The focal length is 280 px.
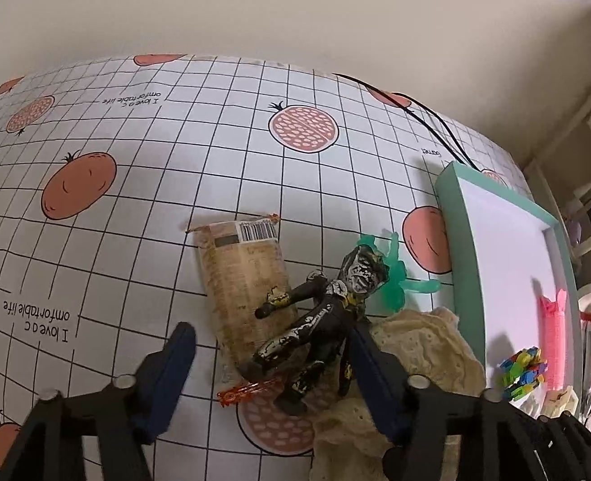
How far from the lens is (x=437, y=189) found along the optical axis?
0.782 ft

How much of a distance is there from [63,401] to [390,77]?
0.447 m

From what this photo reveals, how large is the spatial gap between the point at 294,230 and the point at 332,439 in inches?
5.06

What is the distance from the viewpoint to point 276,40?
0.293 metres

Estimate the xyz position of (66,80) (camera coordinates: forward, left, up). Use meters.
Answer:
(0.218, 0.285, 0.215)

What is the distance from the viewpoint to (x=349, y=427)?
0.109m

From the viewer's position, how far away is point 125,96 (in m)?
0.217

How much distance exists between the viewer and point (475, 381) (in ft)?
0.331

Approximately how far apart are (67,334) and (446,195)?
308 mm

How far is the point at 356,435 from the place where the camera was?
4.20 inches

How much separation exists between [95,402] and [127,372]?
7.9 cm

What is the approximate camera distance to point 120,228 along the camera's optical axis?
6.13 inches

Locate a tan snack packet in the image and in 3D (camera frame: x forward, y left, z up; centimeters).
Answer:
[242,275], at (13.5, 2.6, -1.7)

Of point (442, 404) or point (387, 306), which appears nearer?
point (442, 404)

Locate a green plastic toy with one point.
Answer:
[391, 270]

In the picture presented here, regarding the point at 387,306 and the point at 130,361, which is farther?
the point at 387,306

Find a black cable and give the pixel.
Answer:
(423, 122)

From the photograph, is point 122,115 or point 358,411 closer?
point 358,411

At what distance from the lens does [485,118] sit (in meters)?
0.352

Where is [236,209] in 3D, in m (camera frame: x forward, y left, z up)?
(0.182, 0.039, 0.021)
